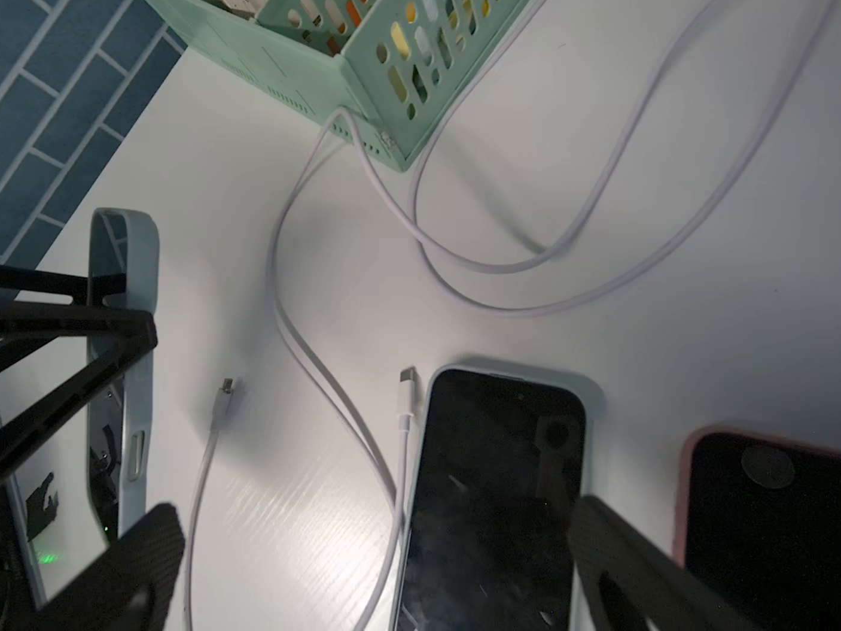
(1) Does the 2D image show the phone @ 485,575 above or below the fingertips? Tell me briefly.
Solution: The phone @ 485,575 appears below the fingertips in the 2D image.
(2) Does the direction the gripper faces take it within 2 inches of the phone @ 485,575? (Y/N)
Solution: N
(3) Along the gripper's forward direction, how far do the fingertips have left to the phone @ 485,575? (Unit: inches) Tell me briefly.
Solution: Looks like 1.7 inches.
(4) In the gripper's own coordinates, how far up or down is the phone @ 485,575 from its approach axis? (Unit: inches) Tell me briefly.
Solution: It's 3.9 inches down.
